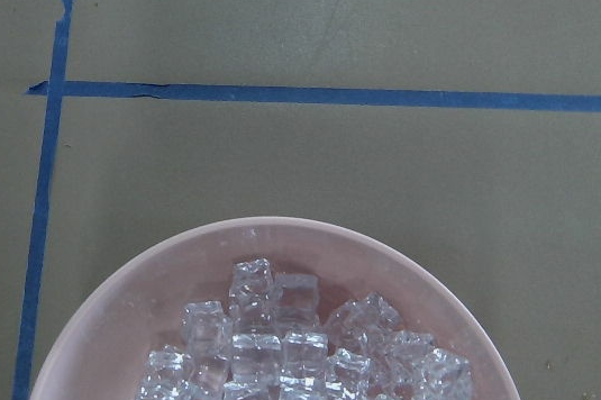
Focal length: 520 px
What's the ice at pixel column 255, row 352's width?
0.9 inches
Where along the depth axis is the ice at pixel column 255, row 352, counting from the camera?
10.3 inches
